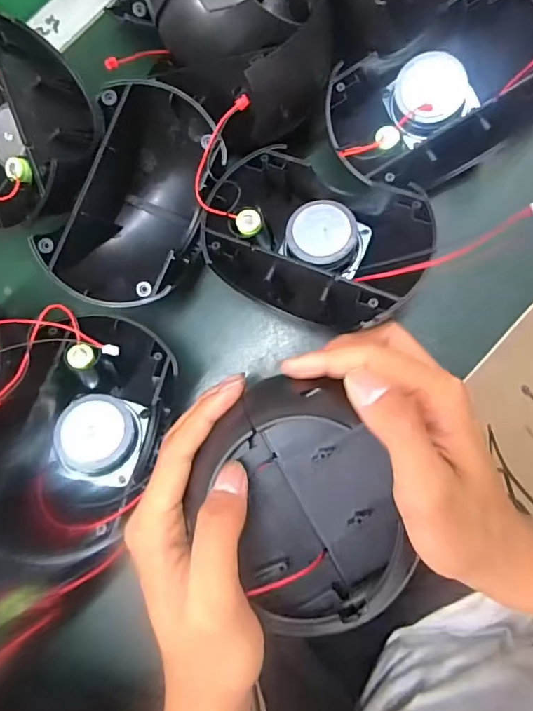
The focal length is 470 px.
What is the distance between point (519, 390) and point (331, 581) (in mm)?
922

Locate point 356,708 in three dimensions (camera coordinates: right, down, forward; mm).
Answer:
(78, 297, 440)

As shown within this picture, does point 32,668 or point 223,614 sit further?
point 32,668

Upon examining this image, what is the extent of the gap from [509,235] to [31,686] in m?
0.434

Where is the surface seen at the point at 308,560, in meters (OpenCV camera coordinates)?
(0.022, 0.103, 0.256)

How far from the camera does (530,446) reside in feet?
3.308

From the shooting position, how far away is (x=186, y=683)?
235 millimetres

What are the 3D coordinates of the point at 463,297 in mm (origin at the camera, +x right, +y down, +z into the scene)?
(139, -42, 322)

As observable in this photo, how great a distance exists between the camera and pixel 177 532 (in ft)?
0.810

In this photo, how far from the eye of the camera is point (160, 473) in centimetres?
25.2

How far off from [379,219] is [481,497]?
0.575ft

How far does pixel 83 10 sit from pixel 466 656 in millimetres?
608

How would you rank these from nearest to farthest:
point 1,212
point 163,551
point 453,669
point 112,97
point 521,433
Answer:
point 163,551 < point 112,97 < point 1,212 < point 453,669 < point 521,433

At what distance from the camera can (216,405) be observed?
10.22 inches

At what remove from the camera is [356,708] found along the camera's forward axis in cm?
44.0

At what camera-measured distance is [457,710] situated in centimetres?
36.6

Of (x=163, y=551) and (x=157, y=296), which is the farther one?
(x=157, y=296)

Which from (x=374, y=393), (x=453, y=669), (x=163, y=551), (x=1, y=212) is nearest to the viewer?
(x=374, y=393)

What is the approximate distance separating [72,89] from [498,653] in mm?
518

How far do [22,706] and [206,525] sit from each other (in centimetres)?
21.3

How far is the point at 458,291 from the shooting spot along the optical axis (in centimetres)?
32.3

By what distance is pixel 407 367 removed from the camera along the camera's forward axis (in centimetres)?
23.7

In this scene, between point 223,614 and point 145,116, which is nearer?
point 223,614
